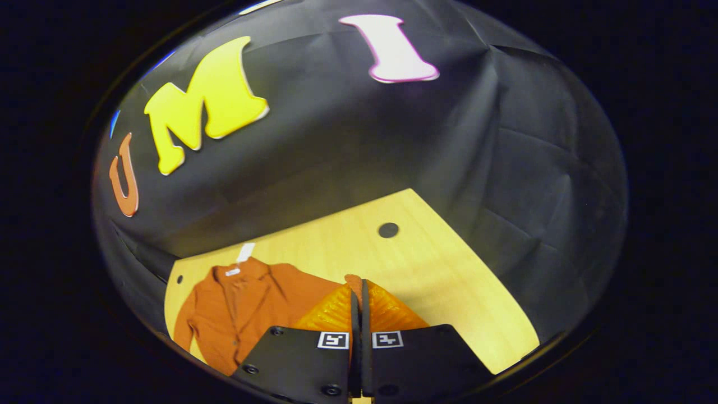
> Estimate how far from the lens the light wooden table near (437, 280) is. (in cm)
Looks like 30.7 cm.
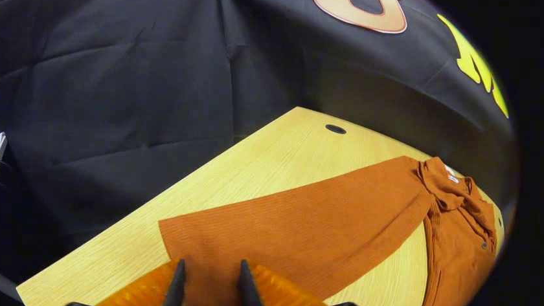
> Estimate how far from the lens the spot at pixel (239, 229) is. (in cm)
Looks like 17.2 cm.
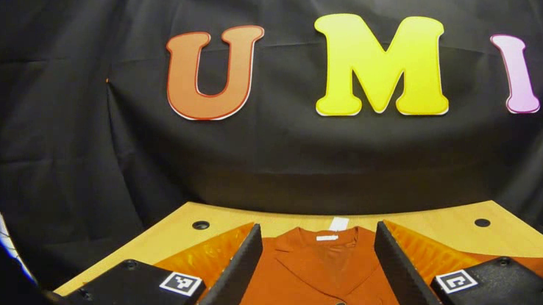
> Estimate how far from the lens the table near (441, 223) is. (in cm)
Looks like 52.2 cm.
